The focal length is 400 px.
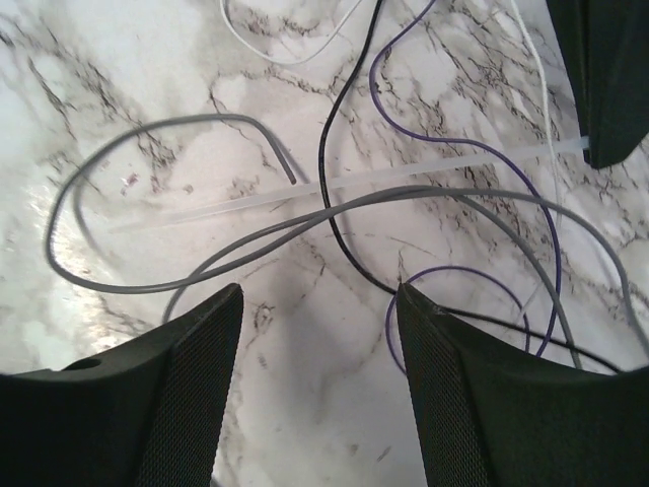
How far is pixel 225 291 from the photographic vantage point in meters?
0.14

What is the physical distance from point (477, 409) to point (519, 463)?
12mm

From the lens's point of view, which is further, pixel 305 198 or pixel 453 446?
pixel 305 198

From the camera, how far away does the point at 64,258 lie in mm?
180

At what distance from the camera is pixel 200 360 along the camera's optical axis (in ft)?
0.33

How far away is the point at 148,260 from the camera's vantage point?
184 millimetres

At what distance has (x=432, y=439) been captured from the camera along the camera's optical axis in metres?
0.10

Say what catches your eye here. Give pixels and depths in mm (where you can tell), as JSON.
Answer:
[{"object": "zip tie", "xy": [233, 207]}, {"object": "counter", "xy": [101, 81], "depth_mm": 195}, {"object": "wires", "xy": [320, 153]}]

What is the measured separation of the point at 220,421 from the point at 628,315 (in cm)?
21.1

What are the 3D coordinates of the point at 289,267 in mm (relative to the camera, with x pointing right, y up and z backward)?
(-18, -10, -191)

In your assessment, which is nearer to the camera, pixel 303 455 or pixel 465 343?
pixel 465 343

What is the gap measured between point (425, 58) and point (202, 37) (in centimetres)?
11.9

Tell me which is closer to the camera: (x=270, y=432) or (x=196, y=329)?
(x=196, y=329)

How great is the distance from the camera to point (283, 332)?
7.33 inches

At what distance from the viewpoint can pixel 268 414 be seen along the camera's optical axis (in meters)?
0.18

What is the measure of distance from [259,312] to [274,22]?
5.97 inches

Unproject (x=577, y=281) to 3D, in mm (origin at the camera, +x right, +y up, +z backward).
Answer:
(132, -19, -207)

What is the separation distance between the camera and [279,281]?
19.0cm
